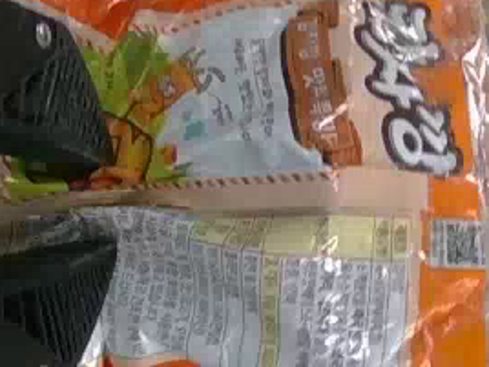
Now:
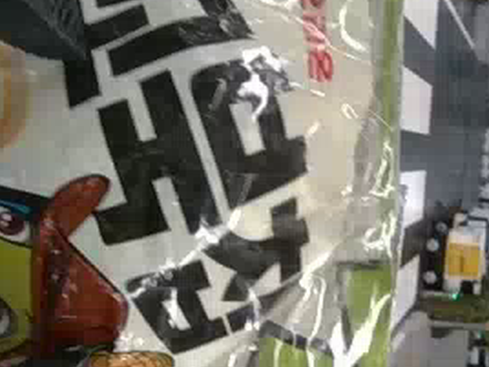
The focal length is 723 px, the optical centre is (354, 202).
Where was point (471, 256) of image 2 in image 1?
out of view
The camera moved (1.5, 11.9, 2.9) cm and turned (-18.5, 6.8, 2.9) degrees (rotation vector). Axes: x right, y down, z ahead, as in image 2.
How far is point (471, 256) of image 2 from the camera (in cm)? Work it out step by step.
In image 1: out of view, so can't triangulate
Depth ~ 793.0 cm
